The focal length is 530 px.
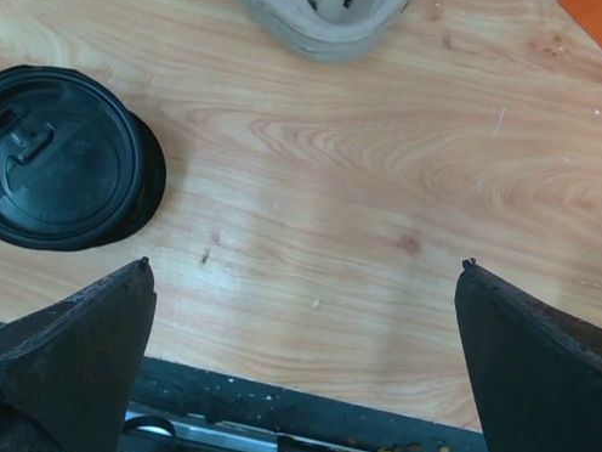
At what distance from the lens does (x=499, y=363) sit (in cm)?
11.6

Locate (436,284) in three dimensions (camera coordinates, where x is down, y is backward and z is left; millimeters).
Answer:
(40, -361, -93)

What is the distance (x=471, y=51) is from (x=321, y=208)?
0.150 meters

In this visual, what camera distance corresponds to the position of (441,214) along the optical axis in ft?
1.179

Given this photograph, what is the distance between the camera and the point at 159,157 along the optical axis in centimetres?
32.8

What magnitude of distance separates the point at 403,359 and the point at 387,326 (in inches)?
0.99

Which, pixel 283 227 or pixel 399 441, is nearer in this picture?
pixel 283 227

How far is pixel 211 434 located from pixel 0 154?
22.1cm

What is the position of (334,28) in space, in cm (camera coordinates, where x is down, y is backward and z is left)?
(-10.3, -27.0, -1.7)

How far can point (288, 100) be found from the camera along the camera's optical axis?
1.165ft

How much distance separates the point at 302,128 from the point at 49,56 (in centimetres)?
17.7

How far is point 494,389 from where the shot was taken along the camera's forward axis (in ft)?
0.388

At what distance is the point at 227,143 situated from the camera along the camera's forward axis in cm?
35.5

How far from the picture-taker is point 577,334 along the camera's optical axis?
0.309ft

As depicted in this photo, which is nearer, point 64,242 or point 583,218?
point 64,242

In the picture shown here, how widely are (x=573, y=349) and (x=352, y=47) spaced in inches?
9.05

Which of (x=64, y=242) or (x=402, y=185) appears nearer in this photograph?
(x=64, y=242)

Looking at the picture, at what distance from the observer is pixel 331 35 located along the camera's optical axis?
270 mm

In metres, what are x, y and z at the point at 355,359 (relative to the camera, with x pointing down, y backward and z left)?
(0.091, -0.361, -0.037)

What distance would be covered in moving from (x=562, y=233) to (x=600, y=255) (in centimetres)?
3.1

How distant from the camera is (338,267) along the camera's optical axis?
0.359m

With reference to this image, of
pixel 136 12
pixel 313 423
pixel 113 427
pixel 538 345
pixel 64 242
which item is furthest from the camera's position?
pixel 313 423

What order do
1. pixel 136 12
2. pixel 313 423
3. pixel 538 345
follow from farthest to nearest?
pixel 313 423
pixel 136 12
pixel 538 345
